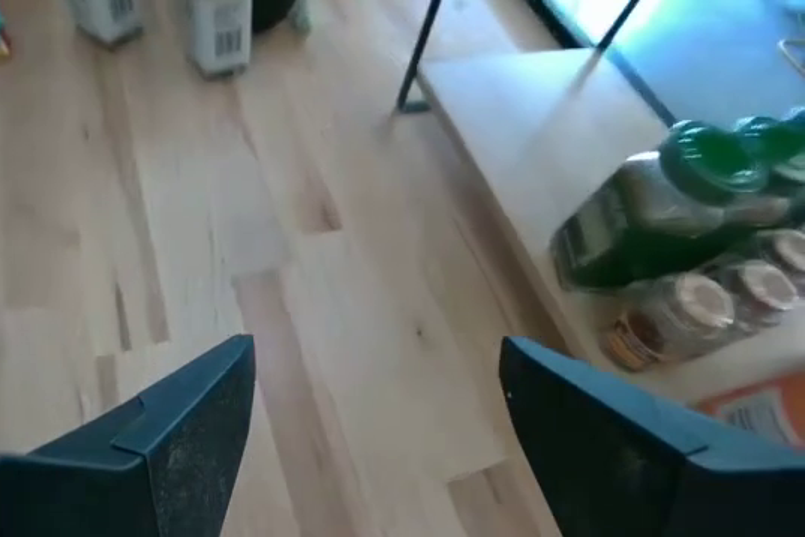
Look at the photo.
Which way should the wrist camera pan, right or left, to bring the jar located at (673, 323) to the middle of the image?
right
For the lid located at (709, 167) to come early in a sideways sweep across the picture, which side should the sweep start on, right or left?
right
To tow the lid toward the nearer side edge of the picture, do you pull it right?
yes
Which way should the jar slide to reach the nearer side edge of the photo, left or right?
right
